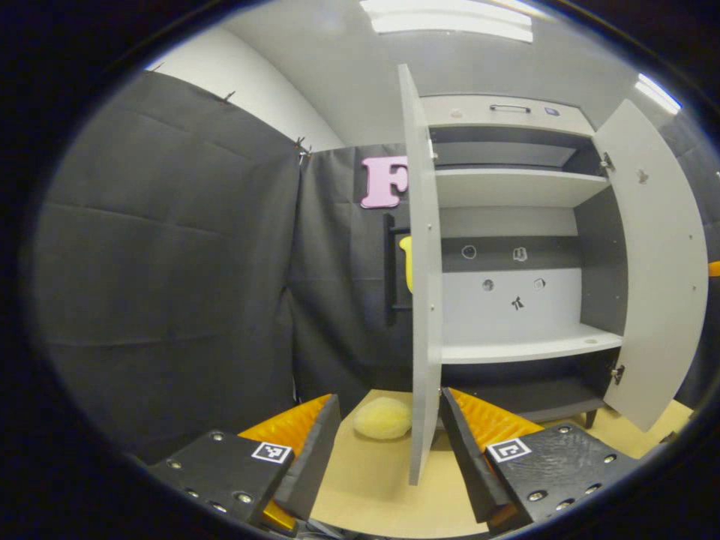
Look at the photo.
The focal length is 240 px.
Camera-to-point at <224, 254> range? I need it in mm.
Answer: Roughly 810 mm.
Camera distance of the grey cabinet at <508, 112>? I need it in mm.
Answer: Roughly 412 mm.
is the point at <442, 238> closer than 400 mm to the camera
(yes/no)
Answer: No.
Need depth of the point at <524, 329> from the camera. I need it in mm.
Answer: Roughly 637 mm.
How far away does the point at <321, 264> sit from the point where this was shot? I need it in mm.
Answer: Roughly 1096 mm.
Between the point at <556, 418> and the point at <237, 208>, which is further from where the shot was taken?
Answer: The point at <237, 208>.
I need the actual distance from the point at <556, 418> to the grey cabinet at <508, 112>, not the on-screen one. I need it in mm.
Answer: Roughly 925 mm.
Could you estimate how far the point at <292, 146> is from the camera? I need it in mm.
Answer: Roughly 1245 mm.
